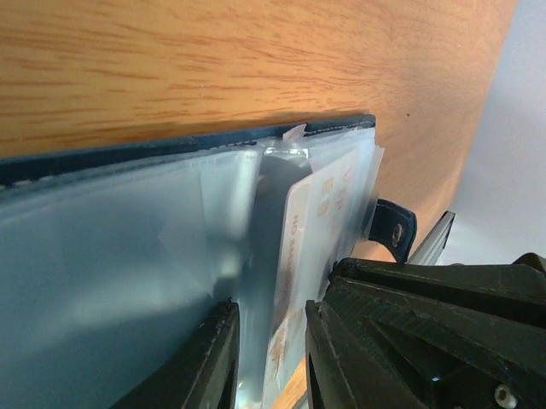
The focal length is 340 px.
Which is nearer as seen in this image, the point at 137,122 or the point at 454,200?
the point at 137,122

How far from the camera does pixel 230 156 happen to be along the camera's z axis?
0.07 m

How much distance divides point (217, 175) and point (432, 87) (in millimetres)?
200

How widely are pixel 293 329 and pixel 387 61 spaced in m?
0.12

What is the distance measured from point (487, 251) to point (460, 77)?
0.42m

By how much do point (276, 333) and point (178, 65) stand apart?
0.08 m

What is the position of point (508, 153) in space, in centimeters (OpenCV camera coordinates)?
(37.3, -7.6, 51.9)

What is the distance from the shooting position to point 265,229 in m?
0.08

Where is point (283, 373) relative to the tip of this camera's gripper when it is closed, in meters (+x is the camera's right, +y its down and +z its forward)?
(0.004, 0.025, 0.019)

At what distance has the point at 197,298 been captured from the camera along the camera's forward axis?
3.02 inches

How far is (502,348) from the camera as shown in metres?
0.10

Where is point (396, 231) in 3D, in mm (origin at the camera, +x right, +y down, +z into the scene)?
(56, 13, 148)

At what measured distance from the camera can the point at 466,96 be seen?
33.7cm

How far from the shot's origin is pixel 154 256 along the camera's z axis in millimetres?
63

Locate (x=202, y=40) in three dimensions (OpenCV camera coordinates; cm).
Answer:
(-1.3, -3.2, 6.5)

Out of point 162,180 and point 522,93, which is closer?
point 162,180

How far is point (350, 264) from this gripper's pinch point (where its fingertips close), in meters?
0.05

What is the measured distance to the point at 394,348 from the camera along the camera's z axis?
0.13m

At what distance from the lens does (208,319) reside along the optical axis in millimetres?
79

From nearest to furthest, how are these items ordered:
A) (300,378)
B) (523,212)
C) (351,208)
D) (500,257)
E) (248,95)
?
(248,95)
(351,208)
(300,378)
(523,212)
(500,257)

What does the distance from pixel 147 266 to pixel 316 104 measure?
0.239 feet

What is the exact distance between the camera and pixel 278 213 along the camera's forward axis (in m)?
0.08

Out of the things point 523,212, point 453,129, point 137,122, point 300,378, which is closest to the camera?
point 137,122

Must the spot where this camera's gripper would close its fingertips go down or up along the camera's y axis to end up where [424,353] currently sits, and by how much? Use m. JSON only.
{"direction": "down", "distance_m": 0.025}

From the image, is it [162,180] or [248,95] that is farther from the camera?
[248,95]

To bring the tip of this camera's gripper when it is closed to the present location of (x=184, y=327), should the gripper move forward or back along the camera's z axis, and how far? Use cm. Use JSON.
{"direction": "back", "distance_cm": 1.9}
